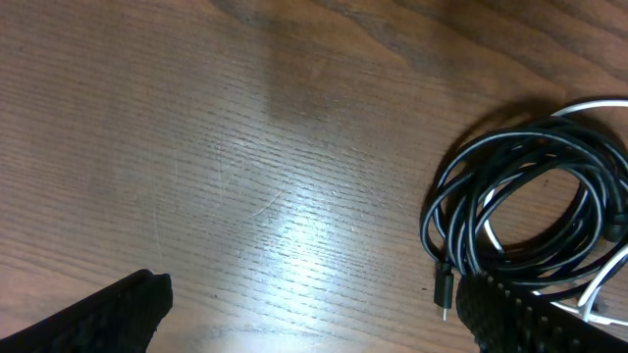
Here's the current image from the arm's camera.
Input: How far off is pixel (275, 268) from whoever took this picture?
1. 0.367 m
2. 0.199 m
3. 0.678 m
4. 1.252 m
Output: 2
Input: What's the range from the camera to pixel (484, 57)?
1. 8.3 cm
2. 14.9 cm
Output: 2
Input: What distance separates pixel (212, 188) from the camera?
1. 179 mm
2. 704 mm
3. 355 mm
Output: 1
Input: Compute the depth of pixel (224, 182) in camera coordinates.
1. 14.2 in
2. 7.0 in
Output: 2
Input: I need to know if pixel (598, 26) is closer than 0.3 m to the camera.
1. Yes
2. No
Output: 1
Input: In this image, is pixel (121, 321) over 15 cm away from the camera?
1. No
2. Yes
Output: 1
